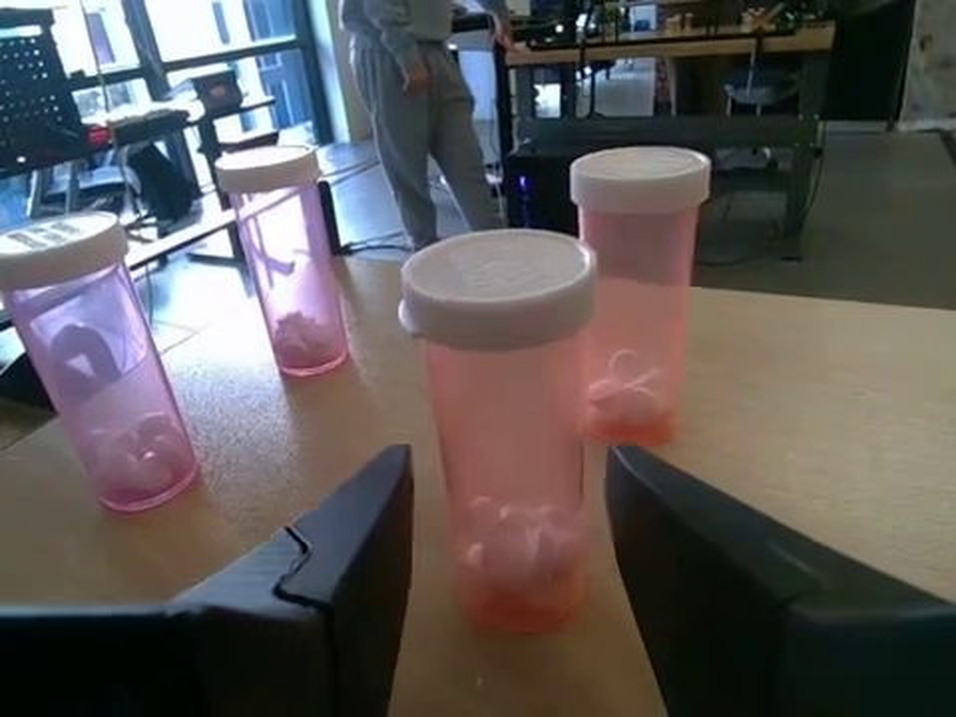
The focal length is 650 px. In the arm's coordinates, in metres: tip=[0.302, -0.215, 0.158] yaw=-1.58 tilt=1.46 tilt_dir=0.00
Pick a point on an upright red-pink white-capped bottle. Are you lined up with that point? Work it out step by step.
Upright red-pink white-capped bottle: at (504, 427)
Going straight down, the gripper lands at: (522, 469)
Error right in the image ≈ -0.002 m
Error up in the image ≈ -0.016 m (as if seen from straight overhead; perspective puts the point's pixel above the landing spot)
Image right, in the arm's axes = (cos(yaw), sin(yaw)) = (cos(-1.58), sin(-1.58)) = (-0.009, -1.000)
Image up, in the arm's axes = (-sin(yaw), cos(yaw)) = (1.000, -0.009)
Move = error right × image right + error up × image up = -0.002 × (-0.009, -1.000) + (-0.016) × (1.000, -0.009) = (-0.016, 0.002) m
New position = tip + move = (0.302, -0.215) + (-0.016, 0.002) = (0.286, -0.213) m
Length of the move = √((-0.016)² + 0.002²) = 0.016 m
Lined up (within 0.02 m)? 0.016 < 0.02, so yes
